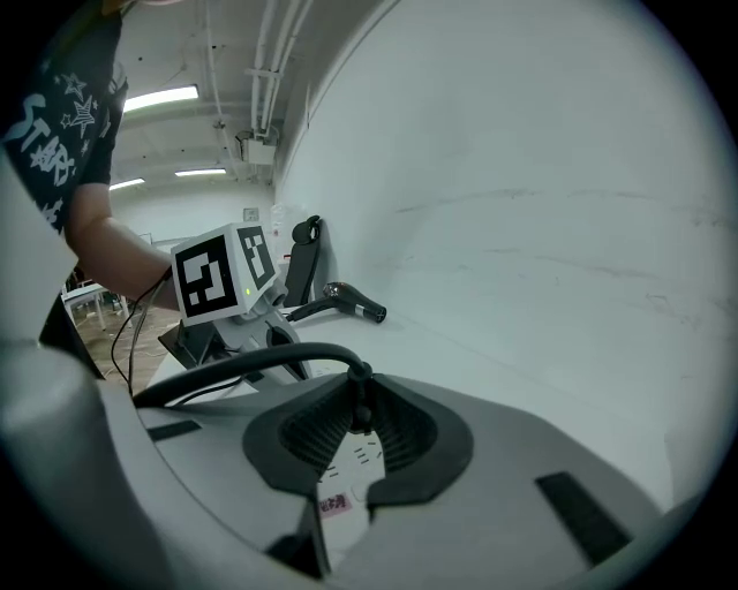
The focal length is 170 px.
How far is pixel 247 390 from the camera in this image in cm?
21.5

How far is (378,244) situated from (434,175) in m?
0.28

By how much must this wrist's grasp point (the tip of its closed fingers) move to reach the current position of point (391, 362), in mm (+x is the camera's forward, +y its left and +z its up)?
(195, -52, -77)

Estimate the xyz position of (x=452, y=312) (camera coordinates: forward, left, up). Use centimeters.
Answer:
(36.9, -19.4, -5.0)

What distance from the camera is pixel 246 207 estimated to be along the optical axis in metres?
3.94

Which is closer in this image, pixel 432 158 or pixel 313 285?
pixel 432 158

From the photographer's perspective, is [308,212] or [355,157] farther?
[308,212]

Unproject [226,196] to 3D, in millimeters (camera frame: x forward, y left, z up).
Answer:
(3575, 3723, 2518)

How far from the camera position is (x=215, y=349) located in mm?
124

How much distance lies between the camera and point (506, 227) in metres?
0.25

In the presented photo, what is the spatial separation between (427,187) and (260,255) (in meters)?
0.41

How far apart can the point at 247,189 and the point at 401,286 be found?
18.072 ft

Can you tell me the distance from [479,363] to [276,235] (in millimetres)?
1588

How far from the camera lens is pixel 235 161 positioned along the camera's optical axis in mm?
2897

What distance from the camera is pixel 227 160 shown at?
2868 millimetres

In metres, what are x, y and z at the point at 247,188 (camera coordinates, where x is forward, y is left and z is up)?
(3.852, 3.276, 2.824)

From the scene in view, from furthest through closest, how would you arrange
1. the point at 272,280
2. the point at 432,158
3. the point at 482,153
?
the point at 432,158 > the point at 482,153 > the point at 272,280

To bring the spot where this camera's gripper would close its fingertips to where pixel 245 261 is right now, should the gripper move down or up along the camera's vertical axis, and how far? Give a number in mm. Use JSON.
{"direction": "up", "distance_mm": 75}

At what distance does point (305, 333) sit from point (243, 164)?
496.3 centimetres

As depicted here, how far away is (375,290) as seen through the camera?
2.041 ft

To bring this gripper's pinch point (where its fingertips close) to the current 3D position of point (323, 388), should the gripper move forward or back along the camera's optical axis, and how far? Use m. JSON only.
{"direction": "back", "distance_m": 0.019}

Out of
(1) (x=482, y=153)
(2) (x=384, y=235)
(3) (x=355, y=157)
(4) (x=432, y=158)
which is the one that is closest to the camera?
(1) (x=482, y=153)

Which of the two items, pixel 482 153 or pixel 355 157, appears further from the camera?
pixel 355 157

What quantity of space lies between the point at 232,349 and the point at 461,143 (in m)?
0.50

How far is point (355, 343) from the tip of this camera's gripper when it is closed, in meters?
0.26

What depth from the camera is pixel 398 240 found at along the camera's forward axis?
492 millimetres

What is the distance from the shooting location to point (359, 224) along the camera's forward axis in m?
0.67
